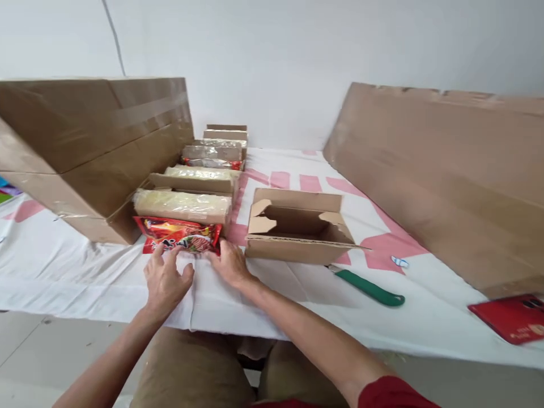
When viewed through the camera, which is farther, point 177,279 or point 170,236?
point 170,236

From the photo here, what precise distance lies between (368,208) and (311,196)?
1.125ft

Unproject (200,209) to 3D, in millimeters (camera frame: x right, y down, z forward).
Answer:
(-158, 16, 378)

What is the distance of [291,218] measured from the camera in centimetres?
43.2

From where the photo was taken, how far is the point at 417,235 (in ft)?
1.920

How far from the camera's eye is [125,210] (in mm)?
374

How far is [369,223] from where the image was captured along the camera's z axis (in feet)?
2.035

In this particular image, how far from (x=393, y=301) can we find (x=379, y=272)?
0.260 feet

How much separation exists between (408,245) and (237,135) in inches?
32.46

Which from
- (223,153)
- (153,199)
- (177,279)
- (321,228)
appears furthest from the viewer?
(223,153)

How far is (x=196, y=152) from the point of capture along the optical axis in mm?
605

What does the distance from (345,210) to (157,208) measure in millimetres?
575

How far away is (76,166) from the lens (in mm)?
253

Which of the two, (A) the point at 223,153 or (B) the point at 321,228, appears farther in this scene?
(A) the point at 223,153

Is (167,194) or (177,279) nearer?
(177,279)

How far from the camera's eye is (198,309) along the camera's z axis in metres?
0.327

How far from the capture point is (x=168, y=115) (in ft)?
1.642

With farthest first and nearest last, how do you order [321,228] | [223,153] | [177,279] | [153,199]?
[223,153] > [321,228] > [153,199] > [177,279]

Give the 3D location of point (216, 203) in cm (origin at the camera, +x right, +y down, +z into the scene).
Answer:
(-12.4, -0.1, 38.4)

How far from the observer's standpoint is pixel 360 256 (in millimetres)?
506

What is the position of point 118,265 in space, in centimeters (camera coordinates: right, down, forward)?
(-36.5, 19.6, 37.3)

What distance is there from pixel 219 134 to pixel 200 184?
0.525 m

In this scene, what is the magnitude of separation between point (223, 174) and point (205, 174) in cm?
5.5
